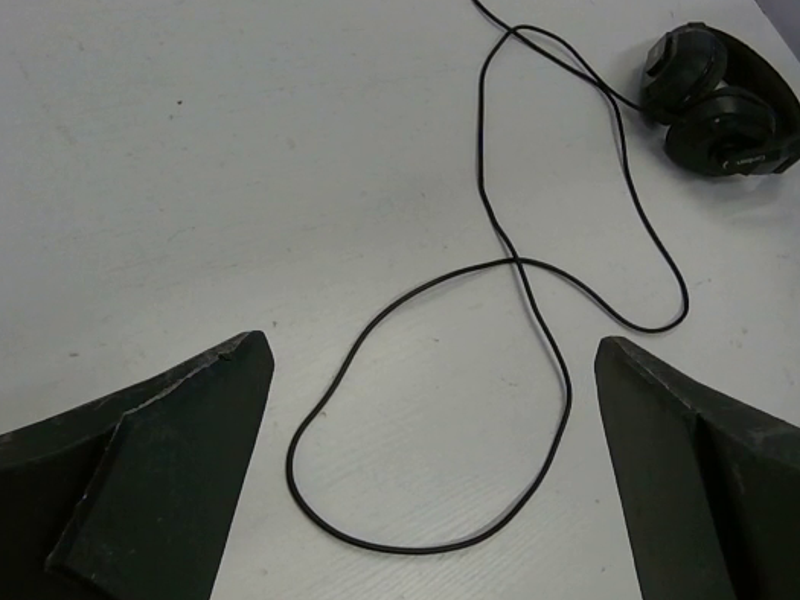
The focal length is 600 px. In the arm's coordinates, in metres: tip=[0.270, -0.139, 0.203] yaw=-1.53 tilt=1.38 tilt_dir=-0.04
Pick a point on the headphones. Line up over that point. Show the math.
Headphones: at (723, 101)
Where the gripper would land: (295, 468)
Error right in the image ≈ 0.280 m
Error up in the image ≈ 0.288 m
Image right, in the arm's axes = (cos(yaw), sin(yaw)) = (cos(-1.53), sin(-1.53)) = (0.041, -0.999)
Image up, in the arm's axes = (-sin(yaw), cos(yaw)) = (0.999, 0.041)
Move = error right × image right + error up × image up = 0.280 × (0.041, -0.999) + 0.288 × (0.999, 0.041) = (0.299, -0.268) m
Target = tip + move = (0.270, -0.139) + (0.299, -0.268) = (0.569, -0.407) m
Distance to move = √(0.299² + (-0.268)²) = 0.402 m
Lined up already (within 0.02 m)? 0.402 ≥ 0.02, so no
